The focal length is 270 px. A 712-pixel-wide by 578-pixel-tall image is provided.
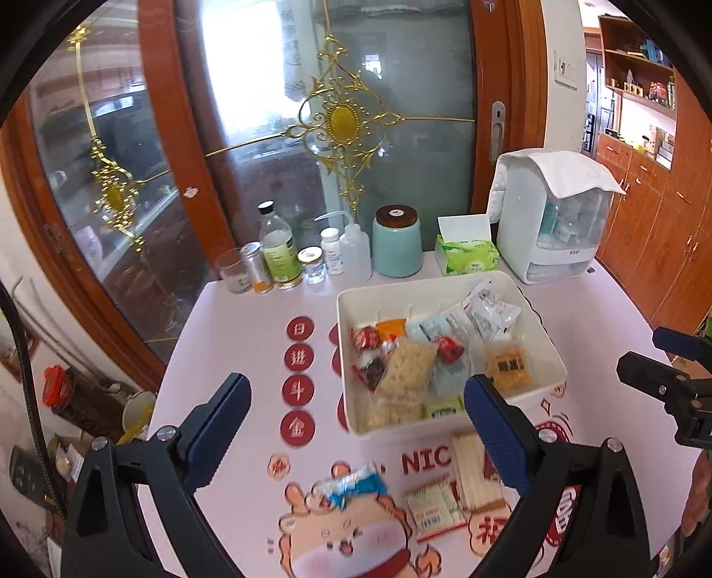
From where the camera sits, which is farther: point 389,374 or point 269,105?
point 269,105

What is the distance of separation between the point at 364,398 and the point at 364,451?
0.080 meters

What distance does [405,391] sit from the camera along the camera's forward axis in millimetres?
352

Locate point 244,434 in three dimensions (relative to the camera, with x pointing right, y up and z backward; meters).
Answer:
(-0.174, -0.210, -0.372)

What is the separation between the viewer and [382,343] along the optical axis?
445mm

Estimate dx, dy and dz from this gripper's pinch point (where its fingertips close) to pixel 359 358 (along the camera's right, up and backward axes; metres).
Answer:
(0.009, -0.059, -0.315)

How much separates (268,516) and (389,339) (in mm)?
332

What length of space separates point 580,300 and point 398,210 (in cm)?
48.1

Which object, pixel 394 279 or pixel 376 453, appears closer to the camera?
pixel 376 453

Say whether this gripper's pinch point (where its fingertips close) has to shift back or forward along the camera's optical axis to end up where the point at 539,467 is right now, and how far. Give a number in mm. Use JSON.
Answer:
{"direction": "back", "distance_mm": 78}

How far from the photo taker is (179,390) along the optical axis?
1.426 feet

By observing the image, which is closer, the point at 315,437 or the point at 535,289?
the point at 315,437

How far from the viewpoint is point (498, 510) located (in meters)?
0.246

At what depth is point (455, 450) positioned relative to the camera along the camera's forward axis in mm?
314

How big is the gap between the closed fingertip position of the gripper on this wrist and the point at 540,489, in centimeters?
9.9

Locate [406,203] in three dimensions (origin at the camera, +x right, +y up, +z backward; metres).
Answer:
(0.123, 0.231, -0.609)

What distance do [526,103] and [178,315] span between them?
1195 mm

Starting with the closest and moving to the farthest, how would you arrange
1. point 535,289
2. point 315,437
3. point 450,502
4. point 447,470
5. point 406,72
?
point 450,502, point 447,470, point 315,437, point 406,72, point 535,289

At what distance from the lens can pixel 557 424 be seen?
1.022 feet

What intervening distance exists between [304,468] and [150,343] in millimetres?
981

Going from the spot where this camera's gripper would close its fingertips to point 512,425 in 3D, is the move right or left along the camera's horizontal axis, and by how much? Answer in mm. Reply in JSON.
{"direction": "right", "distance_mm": 51}

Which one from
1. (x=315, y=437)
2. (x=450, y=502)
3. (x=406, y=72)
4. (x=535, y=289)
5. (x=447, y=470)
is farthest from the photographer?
(x=535, y=289)

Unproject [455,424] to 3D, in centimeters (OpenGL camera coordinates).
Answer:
(13.2, -16.0, -31.3)

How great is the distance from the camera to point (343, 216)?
2.017 feet

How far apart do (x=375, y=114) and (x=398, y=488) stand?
0.645 m

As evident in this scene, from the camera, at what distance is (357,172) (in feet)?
1.781

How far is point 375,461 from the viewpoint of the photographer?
33.1cm
